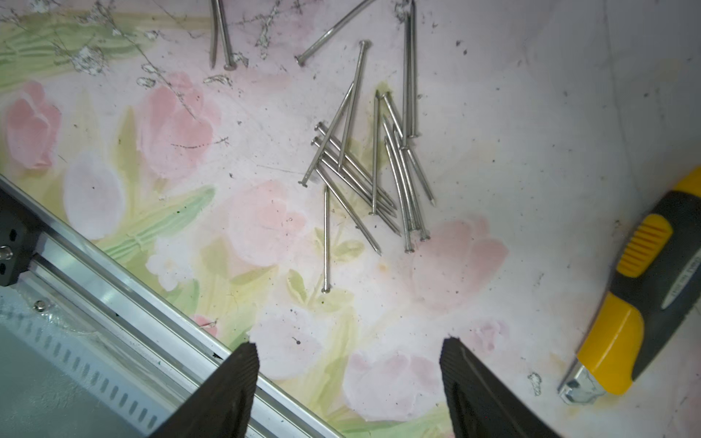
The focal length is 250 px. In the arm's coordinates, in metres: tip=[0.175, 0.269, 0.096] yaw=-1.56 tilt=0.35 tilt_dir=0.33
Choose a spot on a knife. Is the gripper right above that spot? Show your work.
Knife: pixel (629, 299)
Spot straight below the gripper: (362, 270)
Offset right in the image ≈ 0.157 m
Offset up in the image ≈ -0.002 m
Image right, in the arm's axes = (cos(yaw), sin(yaw)) = (cos(-1.56), sin(-1.56)) = (0.011, -1.000)
Image up, in the arm's axes = (-sin(yaw), cos(yaw)) = (1.000, 0.011)
Move = offset right × image right + offset up × image up = 0.157 × (0.011, -1.000) + (-0.002) × (1.000, 0.011) = (0.000, -0.157) m
Target = tip + move = (0.175, 0.269) + (0.000, -0.157) = (0.175, 0.112) m
Distance to move = √(0.000² + (-0.157)²) = 0.157 m
Lined up (within 0.02 m)? 0.157 ≥ 0.02, so no
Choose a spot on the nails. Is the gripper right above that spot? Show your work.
Nails: pixel (363, 172)
Spot straight below the gripper: (362, 270)
Offset right in the image ≈ 0.000 m
Offset up in the image ≈ 0.066 m
Image right, in the arm's axes = (cos(yaw), sin(yaw)) = (cos(-1.56), sin(-1.56)) = (0.011, -1.000)
Image up, in the arm's axes = (-sin(yaw), cos(yaw)) = (1.000, 0.011)
Move = offset right × image right + offset up × image up = 0.000 × (0.011, -1.000) + 0.066 × (1.000, 0.011) = (0.066, 0.001) m
Target = tip + move = (0.175, 0.269) + (0.066, 0.001) = (0.241, 0.270) m
Distance to move = √(0.066² + 0.001²) = 0.066 m
Lined up (within 0.02 m)? 0.066 ≥ 0.02, so no
